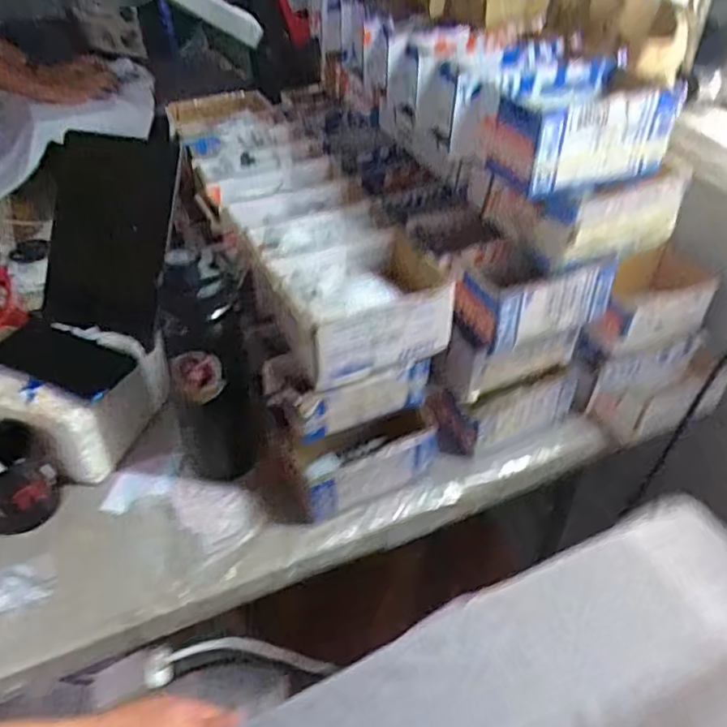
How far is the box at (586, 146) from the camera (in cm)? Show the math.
Endpoints: (487, 144), (673, 129)
Physical size ~ 17.8 cm
Apparent size = sqrt((673 - 487)**2 + (144 - 129)**2) = 187 px
Focal length ~ 640 px
Distance = focal length * physical size / apparent size = 640 * 17.8 / 187 = 60.9 cm
